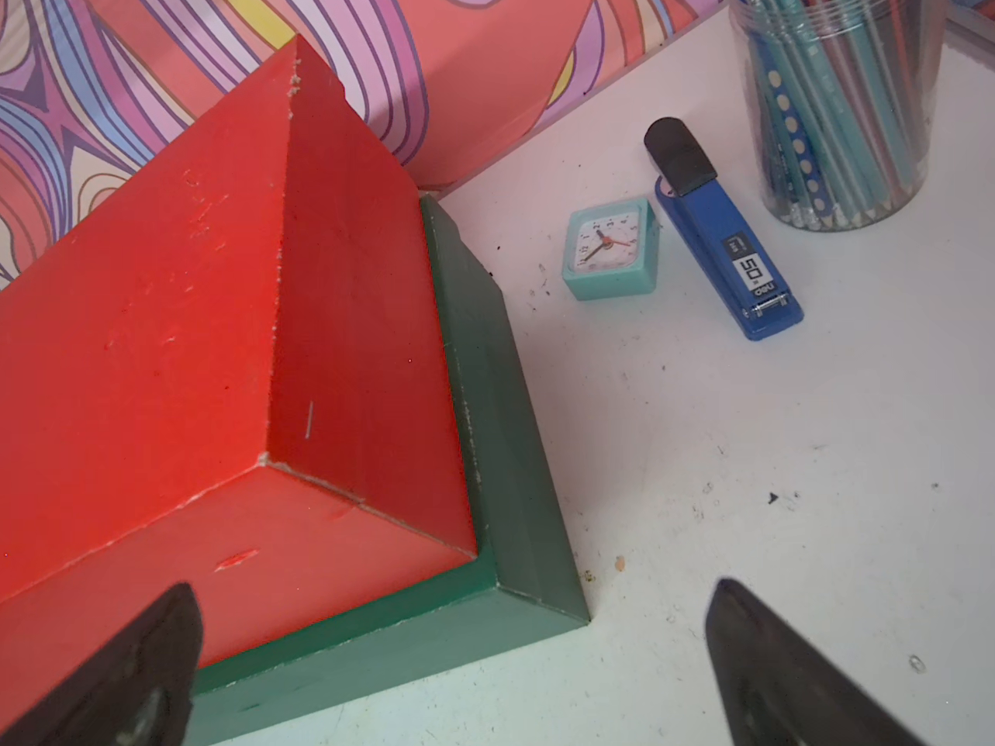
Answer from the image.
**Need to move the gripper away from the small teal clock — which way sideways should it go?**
Left.

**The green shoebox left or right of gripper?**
Right.

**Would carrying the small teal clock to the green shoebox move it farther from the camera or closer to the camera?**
Closer.

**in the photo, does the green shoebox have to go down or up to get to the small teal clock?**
Up.

